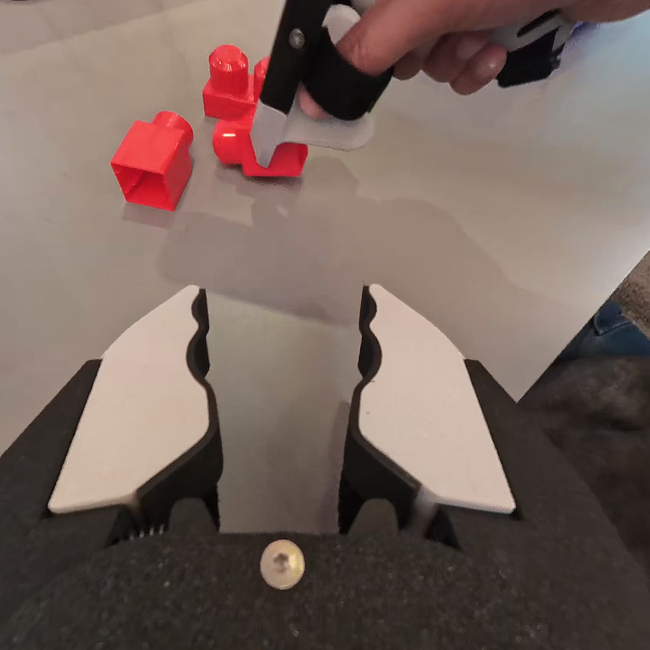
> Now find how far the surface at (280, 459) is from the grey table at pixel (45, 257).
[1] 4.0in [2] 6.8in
2
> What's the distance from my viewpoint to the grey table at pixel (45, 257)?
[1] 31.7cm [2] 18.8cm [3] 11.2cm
2
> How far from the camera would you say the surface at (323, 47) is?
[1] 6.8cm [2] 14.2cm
2
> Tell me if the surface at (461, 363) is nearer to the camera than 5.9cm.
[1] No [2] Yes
1
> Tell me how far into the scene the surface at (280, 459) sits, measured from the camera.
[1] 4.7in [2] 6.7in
2
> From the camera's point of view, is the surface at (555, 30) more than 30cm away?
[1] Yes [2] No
2
